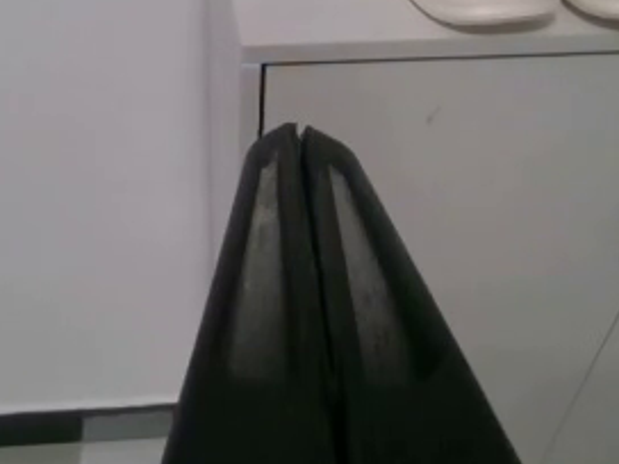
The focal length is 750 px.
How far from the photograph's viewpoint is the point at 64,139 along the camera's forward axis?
56.0 cm

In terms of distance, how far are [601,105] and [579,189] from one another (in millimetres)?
49

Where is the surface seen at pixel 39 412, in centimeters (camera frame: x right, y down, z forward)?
(-28.9, 19.2, 77.2)

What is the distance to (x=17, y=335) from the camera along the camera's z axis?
0.696 m

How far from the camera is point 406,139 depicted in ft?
1.046

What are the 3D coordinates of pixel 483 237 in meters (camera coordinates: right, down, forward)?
(0.083, 0.002, 0.375)

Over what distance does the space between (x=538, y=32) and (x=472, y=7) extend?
0.033 metres

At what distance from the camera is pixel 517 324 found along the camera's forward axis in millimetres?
433

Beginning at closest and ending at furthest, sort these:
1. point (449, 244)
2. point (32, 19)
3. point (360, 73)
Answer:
point (360, 73) < point (449, 244) < point (32, 19)

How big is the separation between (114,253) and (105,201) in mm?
60

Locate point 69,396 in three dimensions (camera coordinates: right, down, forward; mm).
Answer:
(-258, 175, 775)

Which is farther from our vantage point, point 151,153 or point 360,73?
point 151,153

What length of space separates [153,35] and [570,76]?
1.008 ft

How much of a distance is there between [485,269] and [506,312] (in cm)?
4.4

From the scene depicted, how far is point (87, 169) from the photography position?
0.582 metres

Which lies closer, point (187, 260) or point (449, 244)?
point (449, 244)

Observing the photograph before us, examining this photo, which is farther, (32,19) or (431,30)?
(32,19)

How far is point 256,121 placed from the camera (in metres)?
0.292

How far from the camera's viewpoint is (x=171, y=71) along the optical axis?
0.537m

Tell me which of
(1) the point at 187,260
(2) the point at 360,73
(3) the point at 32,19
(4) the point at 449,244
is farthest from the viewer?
(1) the point at 187,260

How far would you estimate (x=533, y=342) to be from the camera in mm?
449

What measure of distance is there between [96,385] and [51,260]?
0.190 m

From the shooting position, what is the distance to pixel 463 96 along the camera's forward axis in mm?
310
